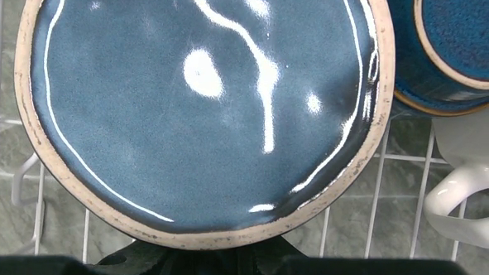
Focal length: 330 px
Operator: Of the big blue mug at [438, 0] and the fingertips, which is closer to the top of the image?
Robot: The big blue mug at [438, 0] is nearer the top of the image than the fingertips.
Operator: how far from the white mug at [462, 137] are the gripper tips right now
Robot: The Euclidean distance from the gripper fingertips to the white mug at [462, 137] is 4.7 inches.
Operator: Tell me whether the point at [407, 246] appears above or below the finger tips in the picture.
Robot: The point at [407, 246] appears below the finger tips in the picture.
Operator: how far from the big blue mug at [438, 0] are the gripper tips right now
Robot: The Euclidean distance from the gripper fingertips to the big blue mug at [438, 0] is 4.2 inches.
